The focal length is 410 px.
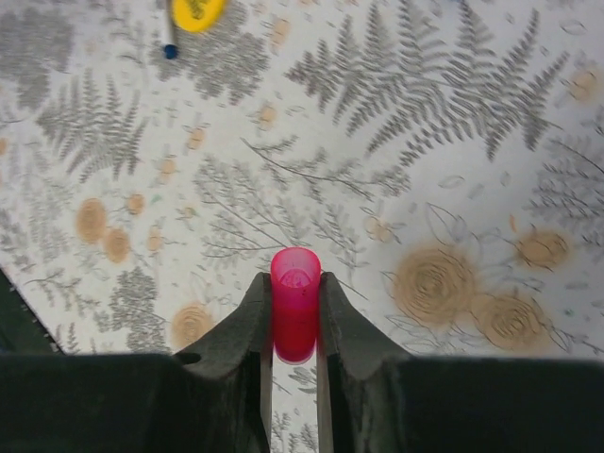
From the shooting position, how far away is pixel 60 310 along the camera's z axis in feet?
1.198

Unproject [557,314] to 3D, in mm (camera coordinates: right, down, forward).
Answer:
(122, 42, 194)

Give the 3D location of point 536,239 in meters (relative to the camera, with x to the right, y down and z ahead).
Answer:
(0.115, 0.006, 0.201)

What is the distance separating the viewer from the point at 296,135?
266 millimetres

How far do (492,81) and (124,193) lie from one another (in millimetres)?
280

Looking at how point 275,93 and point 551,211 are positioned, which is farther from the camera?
point 275,93

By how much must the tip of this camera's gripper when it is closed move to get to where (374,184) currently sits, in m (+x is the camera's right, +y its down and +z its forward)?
(0.044, -0.045, 0.091)

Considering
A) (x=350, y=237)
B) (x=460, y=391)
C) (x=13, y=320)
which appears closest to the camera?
(x=460, y=391)

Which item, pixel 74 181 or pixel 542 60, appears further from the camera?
pixel 74 181

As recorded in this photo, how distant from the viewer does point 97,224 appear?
1.146ft

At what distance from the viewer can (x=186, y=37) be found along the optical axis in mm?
316

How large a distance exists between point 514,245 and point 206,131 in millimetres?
217

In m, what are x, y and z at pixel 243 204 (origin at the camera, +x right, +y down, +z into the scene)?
(-0.041, -0.015, 0.281)

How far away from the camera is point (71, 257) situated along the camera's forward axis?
36.2cm

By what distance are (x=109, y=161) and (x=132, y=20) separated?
0.401ft

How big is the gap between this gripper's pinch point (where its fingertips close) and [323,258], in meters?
0.104

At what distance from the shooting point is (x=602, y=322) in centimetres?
18.6

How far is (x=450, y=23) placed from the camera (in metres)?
0.226

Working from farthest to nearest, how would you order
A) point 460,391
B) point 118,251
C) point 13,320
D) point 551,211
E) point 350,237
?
point 13,320 → point 118,251 → point 350,237 → point 551,211 → point 460,391

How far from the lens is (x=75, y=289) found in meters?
0.357

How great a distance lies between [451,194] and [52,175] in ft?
1.178

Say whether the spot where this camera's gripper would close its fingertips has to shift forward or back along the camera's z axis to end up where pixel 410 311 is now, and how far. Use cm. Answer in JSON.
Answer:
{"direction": "forward", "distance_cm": 7.7}

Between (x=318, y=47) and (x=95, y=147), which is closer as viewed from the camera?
(x=318, y=47)

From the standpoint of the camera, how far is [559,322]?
0.636 ft

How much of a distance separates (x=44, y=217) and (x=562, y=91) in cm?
42.1

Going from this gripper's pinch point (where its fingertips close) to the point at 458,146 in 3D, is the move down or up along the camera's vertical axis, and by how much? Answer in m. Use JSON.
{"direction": "up", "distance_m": 0.063}

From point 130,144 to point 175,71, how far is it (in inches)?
2.79
